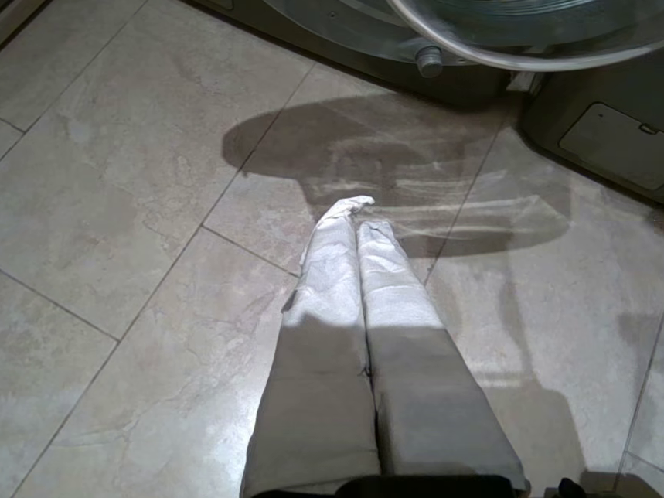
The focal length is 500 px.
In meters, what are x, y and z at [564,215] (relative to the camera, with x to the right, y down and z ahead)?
(0.382, -0.055, 0.839)

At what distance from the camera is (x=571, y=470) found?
0.68 m

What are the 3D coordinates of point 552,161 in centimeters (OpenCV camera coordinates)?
(37.8, -15.1, 87.8)

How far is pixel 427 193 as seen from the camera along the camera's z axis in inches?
32.89

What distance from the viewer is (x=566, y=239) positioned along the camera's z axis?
2.694ft

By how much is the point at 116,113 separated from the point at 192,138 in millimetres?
142

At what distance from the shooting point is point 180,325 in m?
0.71

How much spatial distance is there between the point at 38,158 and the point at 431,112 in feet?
2.19

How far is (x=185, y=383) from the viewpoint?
68.1 cm

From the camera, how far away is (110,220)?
765 mm

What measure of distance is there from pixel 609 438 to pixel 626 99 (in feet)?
1.53

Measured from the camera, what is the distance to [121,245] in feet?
2.46

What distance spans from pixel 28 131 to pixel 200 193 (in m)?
0.32

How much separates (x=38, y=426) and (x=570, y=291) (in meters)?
0.79

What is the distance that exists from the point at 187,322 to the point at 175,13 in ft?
1.99

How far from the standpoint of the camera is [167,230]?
0.77m

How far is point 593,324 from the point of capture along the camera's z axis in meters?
0.77

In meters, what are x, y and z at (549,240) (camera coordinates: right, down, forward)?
(0.348, -0.014, 0.819)
